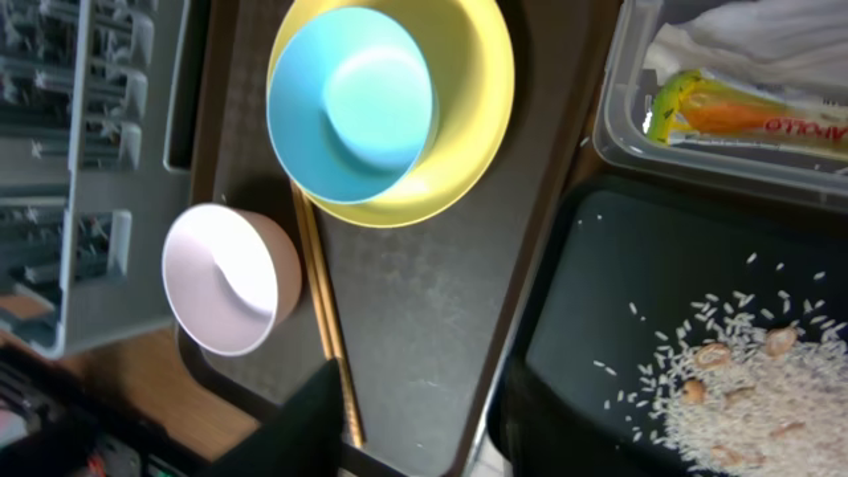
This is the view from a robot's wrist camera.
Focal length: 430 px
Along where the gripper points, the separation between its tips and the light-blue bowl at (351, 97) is 256 millimeters.
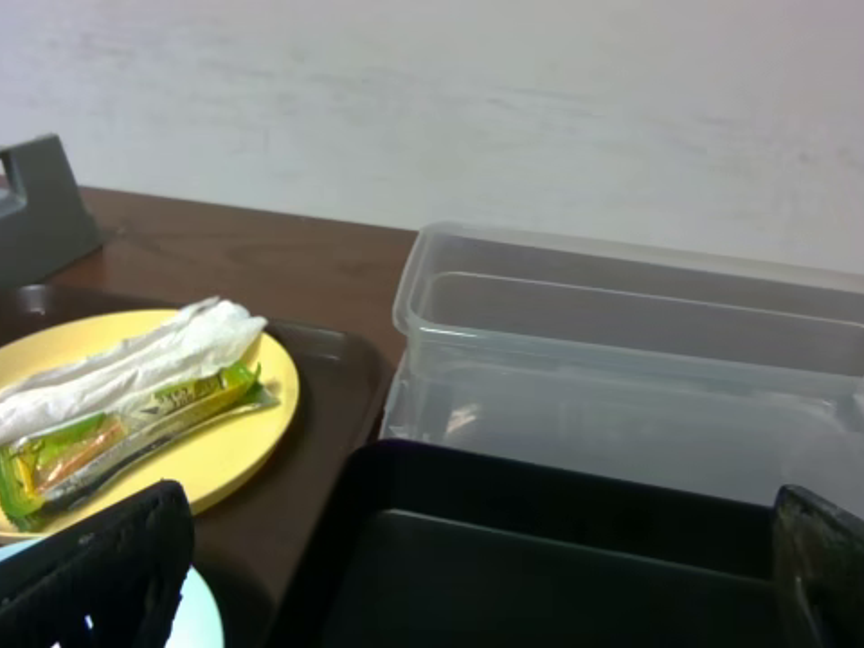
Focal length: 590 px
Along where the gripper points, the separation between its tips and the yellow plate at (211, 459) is 179 millimeters.
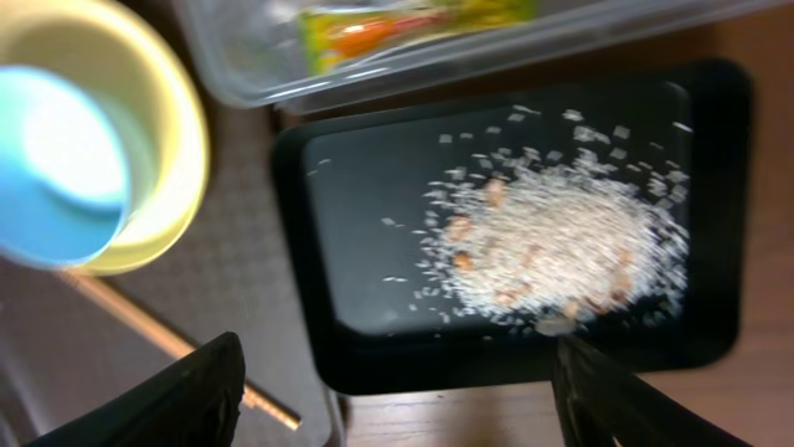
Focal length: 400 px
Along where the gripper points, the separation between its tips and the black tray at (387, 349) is 170 millimeters.
